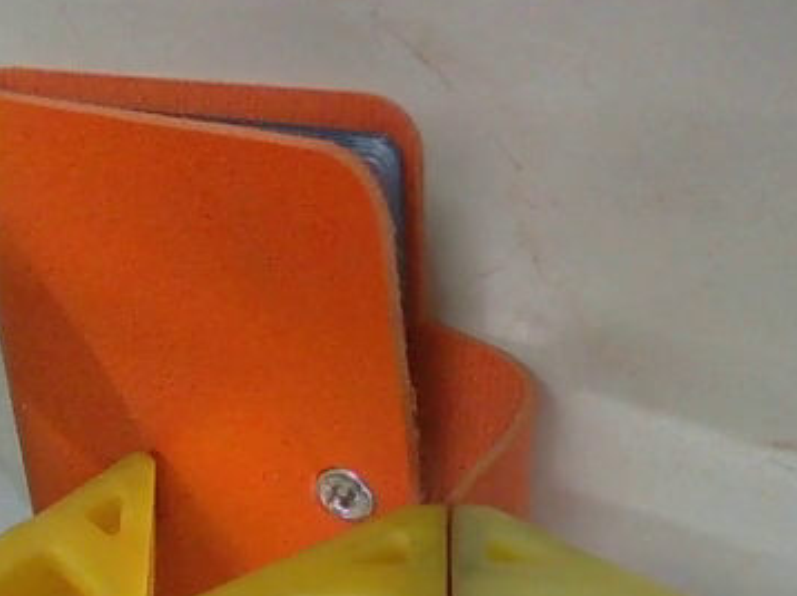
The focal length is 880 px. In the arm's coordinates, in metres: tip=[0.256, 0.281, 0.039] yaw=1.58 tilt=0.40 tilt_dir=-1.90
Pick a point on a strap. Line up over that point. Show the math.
Strap: pixel (484, 416)
Going straight down, the gripper lands at: (499, 466)
Gap right in the picture ≈ -0.004 m
Gap up in the picture ≈ 0.003 m
Picture right, in the arm's axes = (cos(yaw), sin(yaw)) = (cos(1.58), sin(1.58)) = (-0.009, 1.000)
Picture up, in the arm's axes = (-sin(yaw), cos(yaw)) = (-1.000, -0.009)
Move = gap right × picture right + gap up × picture up = -0.004 × (-0.009, 1.000) + 0.003 × (-1.000, -0.009) = (-0.003, -0.004) m
Target = tip + move = (0.256, 0.281) + (-0.003, -0.004) = (0.253, 0.277) m
Distance to move = √((-0.003)² + (-0.004)²) = 0.005 m
Already lined up (within 0.02 m)? 0.005 < 0.02, so yes
